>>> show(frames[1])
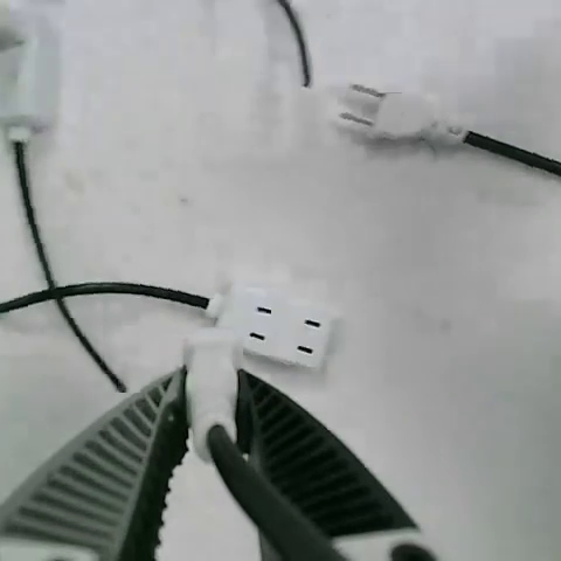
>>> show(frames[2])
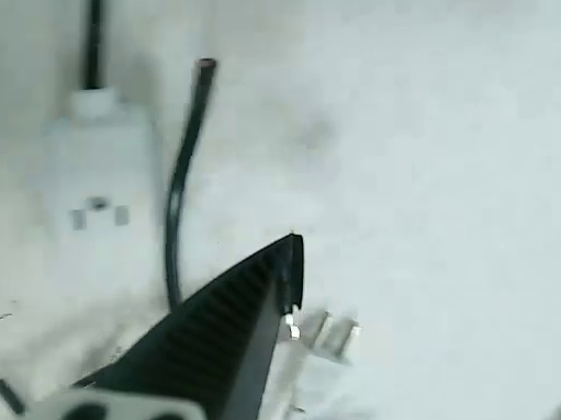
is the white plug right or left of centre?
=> left
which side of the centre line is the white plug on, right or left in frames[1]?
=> right
